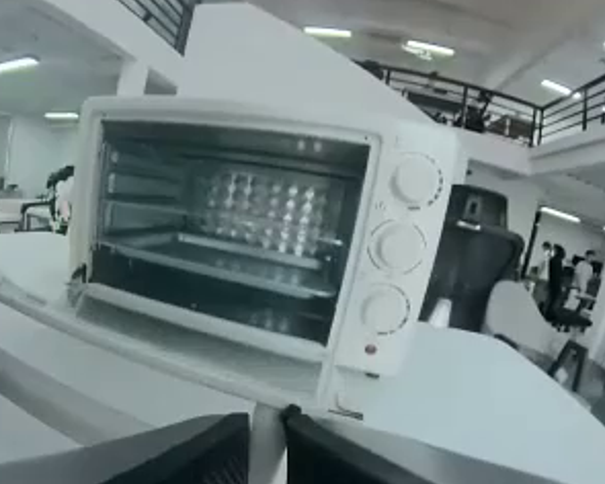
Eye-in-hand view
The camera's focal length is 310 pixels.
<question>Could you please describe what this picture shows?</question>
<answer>A white toaster oven with its door open sits on a white table in a large indoor space, with dark gripper fingers at the bottom edge and people in the background.</answer>
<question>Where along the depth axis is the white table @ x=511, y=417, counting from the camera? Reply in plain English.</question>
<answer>The white table @ x=511, y=417 has a depth from the camera of 30.9 centimeters.</answer>
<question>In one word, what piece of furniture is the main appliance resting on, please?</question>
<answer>Table</answer>
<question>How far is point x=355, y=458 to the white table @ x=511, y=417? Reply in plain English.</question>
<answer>Point x=355, y=458 and the white table @ x=511, y=417 sit about 37.1 centimeters from each other.</answer>
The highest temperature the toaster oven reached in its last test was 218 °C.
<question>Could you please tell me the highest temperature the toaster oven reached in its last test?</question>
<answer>The toaster oven reached 218 °C in its last test.</answer>
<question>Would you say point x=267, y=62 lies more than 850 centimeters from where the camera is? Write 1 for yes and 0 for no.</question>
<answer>0</answer>
